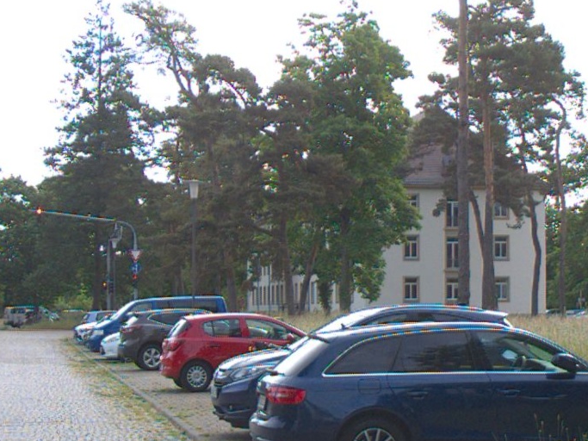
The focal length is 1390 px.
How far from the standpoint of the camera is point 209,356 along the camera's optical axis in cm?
2736

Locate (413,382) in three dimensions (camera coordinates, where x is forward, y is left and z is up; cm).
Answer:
(1279, -111, -143)

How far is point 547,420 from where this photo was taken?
12818 millimetres

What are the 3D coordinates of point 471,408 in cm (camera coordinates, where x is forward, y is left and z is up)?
(1275, -164, -166)

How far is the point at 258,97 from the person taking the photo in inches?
2842

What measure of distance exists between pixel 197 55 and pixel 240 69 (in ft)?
11.2

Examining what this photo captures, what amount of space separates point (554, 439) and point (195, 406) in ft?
37.1

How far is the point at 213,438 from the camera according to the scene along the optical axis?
58.5 feet

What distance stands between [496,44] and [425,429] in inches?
2456

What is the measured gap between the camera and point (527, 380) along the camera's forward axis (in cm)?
1288

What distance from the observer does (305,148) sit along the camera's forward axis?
70.6 metres

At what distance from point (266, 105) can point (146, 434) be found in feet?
178

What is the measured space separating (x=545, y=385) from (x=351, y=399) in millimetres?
1838

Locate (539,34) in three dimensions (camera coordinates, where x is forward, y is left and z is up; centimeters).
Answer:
(7582, -1335, 963)

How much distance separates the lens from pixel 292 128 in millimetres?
69919

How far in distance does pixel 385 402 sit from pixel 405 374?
15.5 inches

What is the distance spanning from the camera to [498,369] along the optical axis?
1279 cm

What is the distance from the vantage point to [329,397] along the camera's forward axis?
12.6 m
